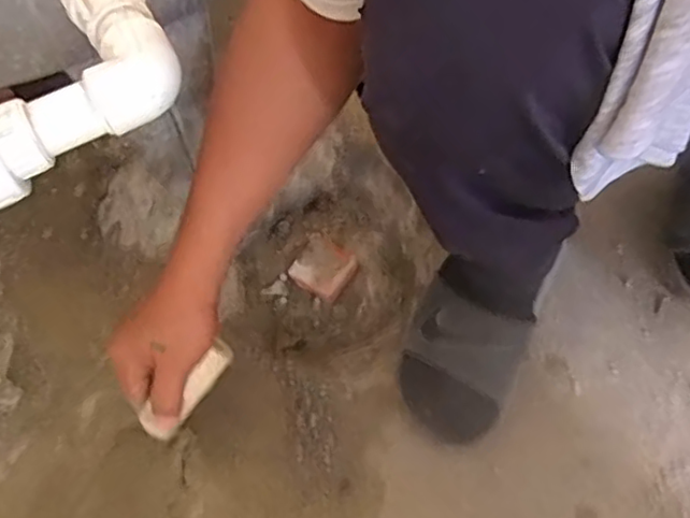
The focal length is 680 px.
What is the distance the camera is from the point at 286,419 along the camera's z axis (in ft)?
2.023

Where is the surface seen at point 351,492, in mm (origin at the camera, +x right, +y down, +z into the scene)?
(6, 202, 583)

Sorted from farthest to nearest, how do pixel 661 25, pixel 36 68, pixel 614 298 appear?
1. pixel 614 298
2. pixel 36 68
3. pixel 661 25

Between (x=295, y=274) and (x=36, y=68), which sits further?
(x=295, y=274)

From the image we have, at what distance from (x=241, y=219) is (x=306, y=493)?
0.250 m

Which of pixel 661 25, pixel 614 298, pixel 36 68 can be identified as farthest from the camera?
pixel 614 298

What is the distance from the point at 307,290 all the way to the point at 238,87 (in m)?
0.321

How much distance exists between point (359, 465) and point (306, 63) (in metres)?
0.347

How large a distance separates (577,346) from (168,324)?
0.380m

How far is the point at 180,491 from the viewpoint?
0.591 meters

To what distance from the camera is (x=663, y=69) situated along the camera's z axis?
0.224m

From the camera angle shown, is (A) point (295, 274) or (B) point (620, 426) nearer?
(B) point (620, 426)

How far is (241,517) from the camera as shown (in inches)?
22.80

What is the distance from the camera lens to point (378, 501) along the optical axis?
1.899 ft

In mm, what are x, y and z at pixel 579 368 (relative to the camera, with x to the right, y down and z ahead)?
(219, 102, 631)

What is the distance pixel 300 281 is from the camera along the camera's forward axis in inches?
28.91

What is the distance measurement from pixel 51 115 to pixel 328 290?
0.389 m

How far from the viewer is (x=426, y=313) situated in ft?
2.002

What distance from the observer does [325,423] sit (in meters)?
0.613

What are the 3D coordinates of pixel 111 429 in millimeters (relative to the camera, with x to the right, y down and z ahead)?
(-215, 157, 622)

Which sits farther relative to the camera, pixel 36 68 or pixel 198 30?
pixel 198 30

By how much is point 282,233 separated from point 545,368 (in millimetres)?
330

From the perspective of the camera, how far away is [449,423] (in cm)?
58.9
